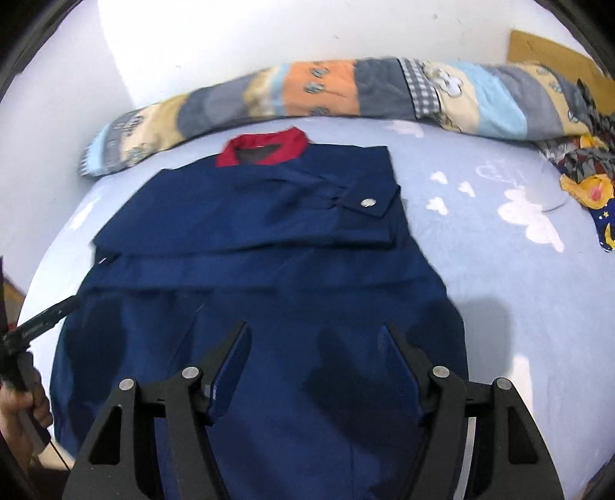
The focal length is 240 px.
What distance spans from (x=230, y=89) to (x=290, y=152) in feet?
1.006

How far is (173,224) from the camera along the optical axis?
30.8 centimetres

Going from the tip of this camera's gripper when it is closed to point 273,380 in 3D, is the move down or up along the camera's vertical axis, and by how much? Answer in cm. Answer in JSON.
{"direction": "down", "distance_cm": 5.6}

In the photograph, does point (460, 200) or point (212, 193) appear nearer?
point (460, 200)

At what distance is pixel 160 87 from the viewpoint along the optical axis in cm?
74.2

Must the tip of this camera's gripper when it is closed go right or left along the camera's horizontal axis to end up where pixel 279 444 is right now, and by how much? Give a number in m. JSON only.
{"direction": "left", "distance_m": 0.025}

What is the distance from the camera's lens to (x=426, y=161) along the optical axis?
317 millimetres

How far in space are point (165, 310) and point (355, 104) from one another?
0.498m

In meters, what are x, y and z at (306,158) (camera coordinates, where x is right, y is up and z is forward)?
(-0.007, 0.160, 0.342)

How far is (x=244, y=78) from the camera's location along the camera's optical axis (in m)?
0.452

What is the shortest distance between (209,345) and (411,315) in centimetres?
18.0

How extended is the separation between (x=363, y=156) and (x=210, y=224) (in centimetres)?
24.5

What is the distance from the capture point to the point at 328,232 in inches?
9.71

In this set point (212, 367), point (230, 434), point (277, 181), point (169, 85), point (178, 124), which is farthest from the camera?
point (169, 85)

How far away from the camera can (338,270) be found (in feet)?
0.722

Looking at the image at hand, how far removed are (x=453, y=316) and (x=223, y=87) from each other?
65.4 centimetres

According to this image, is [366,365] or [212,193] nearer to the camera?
[366,365]

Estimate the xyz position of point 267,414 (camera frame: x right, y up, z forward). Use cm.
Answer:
(-3.4, -11.6, 15.1)

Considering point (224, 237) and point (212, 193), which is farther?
point (212, 193)

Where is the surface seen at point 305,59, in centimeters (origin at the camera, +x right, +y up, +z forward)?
(-2.7, 83.0, 70.4)

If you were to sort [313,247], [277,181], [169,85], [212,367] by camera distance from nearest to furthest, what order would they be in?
[212,367]
[313,247]
[277,181]
[169,85]

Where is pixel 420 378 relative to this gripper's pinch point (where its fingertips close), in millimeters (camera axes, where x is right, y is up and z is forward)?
(37, -4, -60)

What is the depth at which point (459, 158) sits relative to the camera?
1.042 ft

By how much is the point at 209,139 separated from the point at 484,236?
619 millimetres

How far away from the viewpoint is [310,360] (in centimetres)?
17.4

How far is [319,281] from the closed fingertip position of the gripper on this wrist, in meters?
0.090

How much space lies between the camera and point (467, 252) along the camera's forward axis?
21.1 cm
